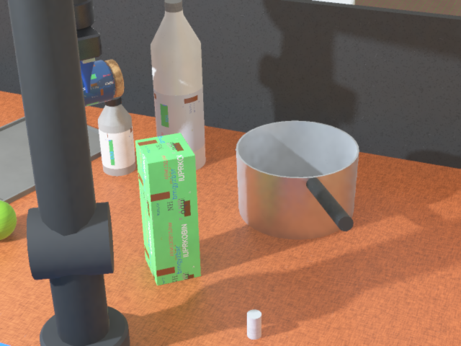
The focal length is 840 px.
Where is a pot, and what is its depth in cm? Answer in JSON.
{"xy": [295, 196], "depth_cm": 130.5}
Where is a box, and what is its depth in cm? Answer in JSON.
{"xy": [169, 207], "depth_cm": 119.1}
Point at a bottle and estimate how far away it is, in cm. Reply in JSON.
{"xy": [178, 80], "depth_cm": 145.3}
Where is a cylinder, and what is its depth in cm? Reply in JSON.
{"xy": [254, 324], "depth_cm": 112.7}
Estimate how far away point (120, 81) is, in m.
1.36
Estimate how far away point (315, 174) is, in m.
1.50
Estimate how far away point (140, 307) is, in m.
1.21
